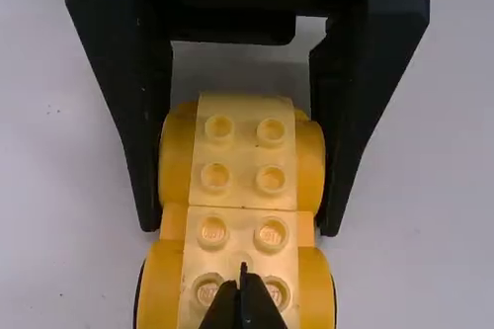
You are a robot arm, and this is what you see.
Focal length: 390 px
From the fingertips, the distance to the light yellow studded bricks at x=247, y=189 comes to 0.03 meters.
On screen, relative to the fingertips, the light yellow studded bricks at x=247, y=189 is higher.
